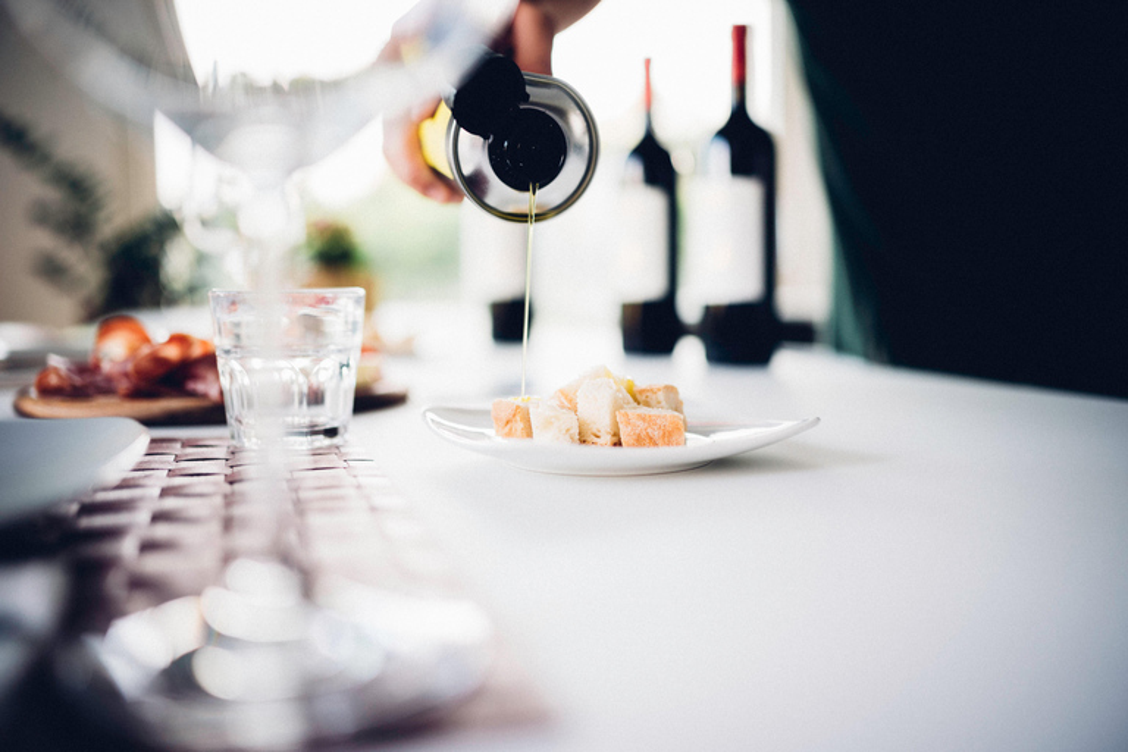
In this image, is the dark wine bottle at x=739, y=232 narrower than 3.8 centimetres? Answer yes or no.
no
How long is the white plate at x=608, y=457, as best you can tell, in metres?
I make the white plate at x=608, y=457 about 0.192 metres.
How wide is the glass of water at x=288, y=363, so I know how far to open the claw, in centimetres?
roughly 8.1 centimetres
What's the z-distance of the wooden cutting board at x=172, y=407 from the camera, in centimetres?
Depth: 63.9 centimetres.
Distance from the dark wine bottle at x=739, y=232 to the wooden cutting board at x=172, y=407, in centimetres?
About 53.5 centimetres, straight-line.
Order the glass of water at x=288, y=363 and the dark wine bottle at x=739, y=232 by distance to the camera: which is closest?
The glass of water is closest.
